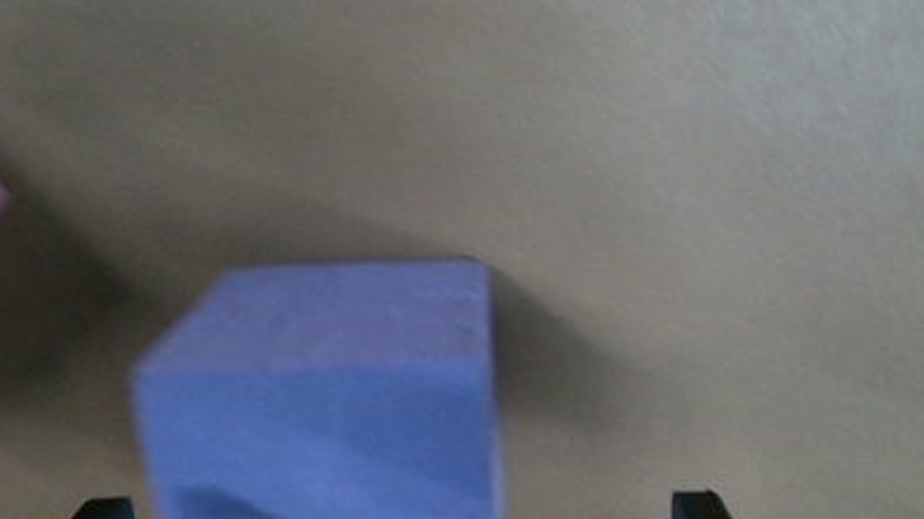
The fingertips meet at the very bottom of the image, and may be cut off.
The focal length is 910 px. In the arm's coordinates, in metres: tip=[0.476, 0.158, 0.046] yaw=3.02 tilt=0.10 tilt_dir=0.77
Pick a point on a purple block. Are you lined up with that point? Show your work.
Purple block: pixel (323, 456)
Going straight down, the gripper lands at: (406, 508)
Error right in the image ≈ -0.010 m
Error up in the image ≈ 0.020 m
Image right, in the arm's axes = (cos(yaw), sin(yaw)) = (cos(3.02), sin(3.02)) = (-0.993, 0.121)
Image up, in the arm's axes = (-sin(yaw), cos(yaw)) = (-0.121, -0.993)
Move = error right * image right + error up * image up = -0.010 * (-0.993, 0.121) + 0.020 * (-0.121, -0.993) = (0.008, -0.021) m
New position = tip + move = (0.476, 0.158) + (0.008, -0.021) = (0.484, 0.137) m
Length of the move = sqrt(0.008^2 + (-0.021)^2) = 0.022 m
Lined up (within 0.02 m)? 0.022 >= 0.02, so no
